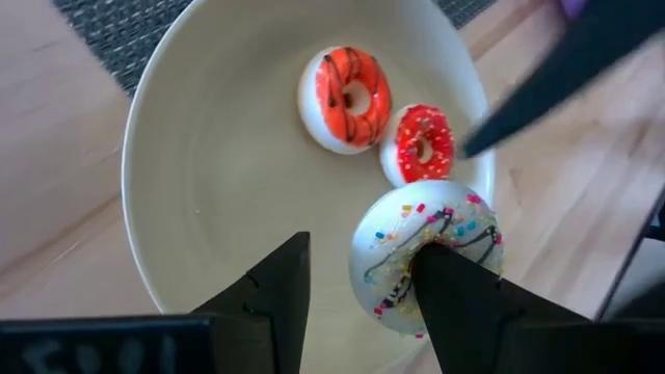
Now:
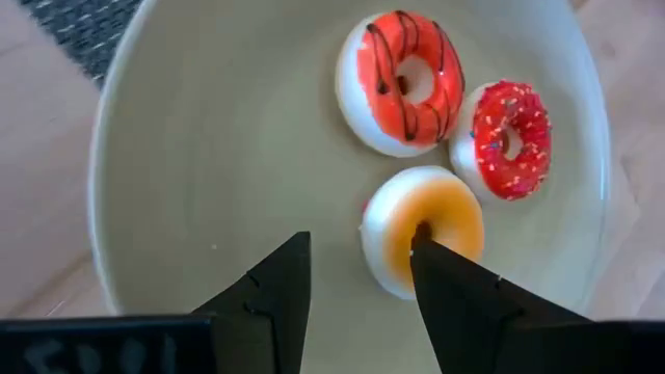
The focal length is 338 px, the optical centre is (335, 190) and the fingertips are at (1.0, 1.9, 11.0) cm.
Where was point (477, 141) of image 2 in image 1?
[399, 147]
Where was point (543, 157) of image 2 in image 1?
[446, 162]
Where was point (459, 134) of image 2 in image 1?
[387, 141]
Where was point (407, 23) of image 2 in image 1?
[353, 57]
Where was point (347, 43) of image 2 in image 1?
[308, 68]
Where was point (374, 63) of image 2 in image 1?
[328, 85]
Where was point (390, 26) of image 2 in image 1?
[340, 58]
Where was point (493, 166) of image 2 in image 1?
[409, 166]
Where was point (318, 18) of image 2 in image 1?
[288, 46]
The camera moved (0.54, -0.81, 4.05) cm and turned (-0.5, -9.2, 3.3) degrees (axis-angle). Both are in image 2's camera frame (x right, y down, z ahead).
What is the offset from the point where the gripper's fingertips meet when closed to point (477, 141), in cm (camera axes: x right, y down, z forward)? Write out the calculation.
Same point in image 1: (399, 147)
Lens distortion: small
With the camera's turn undone = (399, 147) rotated by (0.5, 9.2, -3.3) degrees = (455, 137)
Parallax in x = 455 - 477 = -22 px
Pixels from centre = 455 - 335 = 120 px
Depth = (focal length * move right - pixels from centre * move ahead) / parallax = (338 * 0.54 - 120 * 4.05) / (-22) = (182.52 - 486) / (-22) = -303.48 / (-22) = 13.8 cm
Right of the camera = (x - centre x) * depth / focal length = (477 - 335) * 13.8 / 338 = 5.8 cm
Down from the camera = (y - centre y) * depth / focal length = (141 - 190) * 13.8 / 338 = -2.0 cm
Offset = (right, down, depth) - fingertips = (5.8, -2.0, 13.8) - (1.0, 1.9, 11.0) = (4.8, -3.9, 2.8) cm
Would closing now pinch that exact spot? no
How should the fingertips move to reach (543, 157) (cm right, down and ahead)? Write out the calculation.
Same point in image 1: (446, 162)
Lens distortion: small
With the camera's turn undone = (446, 162) rotated by (0.5, 9.2, -3.3) degrees = (508, 149)
Parallax in x = 508 - 543 = -35 px
Pixels from centre = 508 - 335 = 173 px
Depth = (focal length * move right - pixels from centre * move ahead) / parallax = (338 * 0.54 - 173 * 4.05) / (-35) = (182.52 - 700.65) / (-35) = -518.13 / (-35) = 14.8 cm
Right of the camera = (x - centre x) * depth / focal length = (543 - 335) * 14.8 / 338 = 9.1 cm
Down from the camera = (y - centre y) * depth / focal length = (157 - 190) * 14.8 / 338 = -1.4 cm
Offset = (right, down, depth) - fingertips = (9.1, -1.4, 14.8) - (1.0, 1.9, 11.0) = (8.1, -3.3, 3.8) cm
Would closing now pinch that exact spot? no
